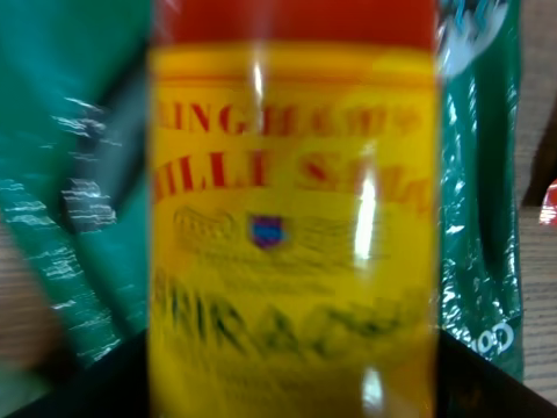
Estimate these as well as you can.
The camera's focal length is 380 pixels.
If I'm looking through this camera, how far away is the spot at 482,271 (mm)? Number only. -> 125
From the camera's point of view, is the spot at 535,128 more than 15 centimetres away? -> no
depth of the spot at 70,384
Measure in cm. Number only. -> 6.6
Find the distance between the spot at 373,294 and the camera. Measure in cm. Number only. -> 6.1
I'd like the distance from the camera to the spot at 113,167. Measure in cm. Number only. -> 9.2
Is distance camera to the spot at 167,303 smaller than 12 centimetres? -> yes
